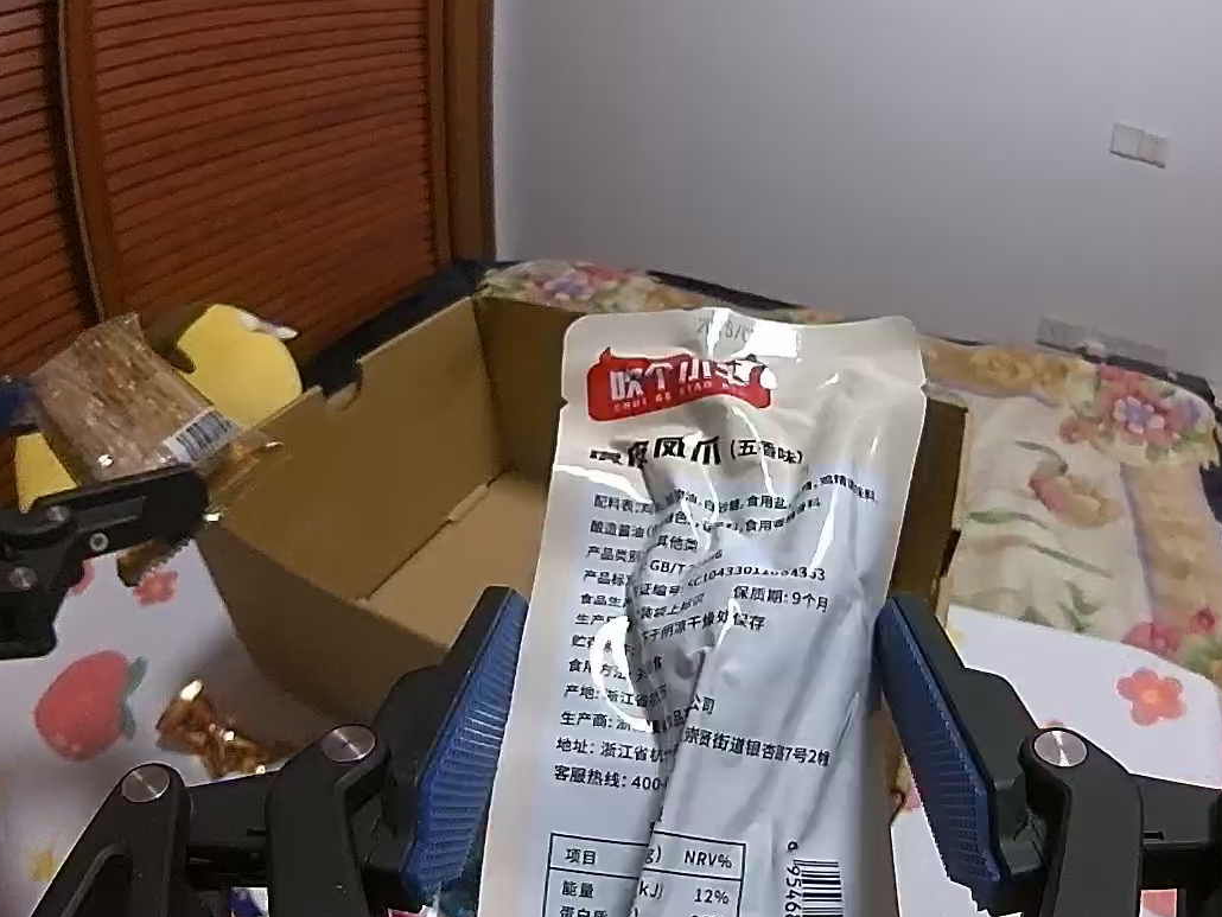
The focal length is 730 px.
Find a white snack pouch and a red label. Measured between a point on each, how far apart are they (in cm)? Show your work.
White snack pouch: pixel (685, 895), depth ≈ 8.2 cm
Red label: pixel (625, 386), depth ≈ 14.2 cm
Gap across the image ≈ 7.1 cm
Depth gap = 14.2 − 8.2 = 6.0 cm
Distance = √(gap across the image² + depth gap²) = √(7.1² + 6.0²) = 9.3 cm
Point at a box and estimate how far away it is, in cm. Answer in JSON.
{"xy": [395, 504], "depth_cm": 38.8}
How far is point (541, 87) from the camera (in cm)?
211.6
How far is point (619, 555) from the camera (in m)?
0.123
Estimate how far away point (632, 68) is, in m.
2.000
